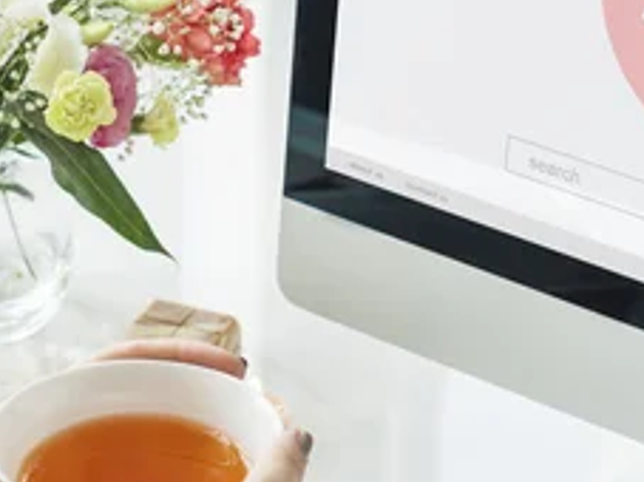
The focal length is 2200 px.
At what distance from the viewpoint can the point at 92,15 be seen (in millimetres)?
1289

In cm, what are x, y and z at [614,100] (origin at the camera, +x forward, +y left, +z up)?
(110, -15, 7)

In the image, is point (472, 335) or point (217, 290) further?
point (217, 290)

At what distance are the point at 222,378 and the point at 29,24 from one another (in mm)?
355

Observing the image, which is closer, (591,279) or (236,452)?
(236,452)

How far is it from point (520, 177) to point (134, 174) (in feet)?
1.73

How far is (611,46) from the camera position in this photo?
109 centimetres

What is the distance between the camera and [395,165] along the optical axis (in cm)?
120

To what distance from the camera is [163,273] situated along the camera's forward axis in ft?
4.94

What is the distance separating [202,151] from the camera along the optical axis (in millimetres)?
1642

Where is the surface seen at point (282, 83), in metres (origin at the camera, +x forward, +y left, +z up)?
(1.71, 0.03, 0.12)

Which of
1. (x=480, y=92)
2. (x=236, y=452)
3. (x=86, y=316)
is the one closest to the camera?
(x=236, y=452)

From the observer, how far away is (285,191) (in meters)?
1.26

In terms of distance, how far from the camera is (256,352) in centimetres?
144

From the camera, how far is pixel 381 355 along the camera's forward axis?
145 cm

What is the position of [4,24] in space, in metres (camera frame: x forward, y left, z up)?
(1.24, 0.18, 0.12)

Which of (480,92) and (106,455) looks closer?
(106,455)

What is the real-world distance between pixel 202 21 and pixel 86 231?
33cm

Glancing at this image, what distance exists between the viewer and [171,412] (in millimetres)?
976

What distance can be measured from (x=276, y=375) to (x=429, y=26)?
1.13ft

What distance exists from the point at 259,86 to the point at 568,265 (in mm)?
590

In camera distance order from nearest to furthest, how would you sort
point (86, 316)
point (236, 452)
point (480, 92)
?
point (236, 452), point (480, 92), point (86, 316)

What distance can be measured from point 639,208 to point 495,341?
5.5 inches
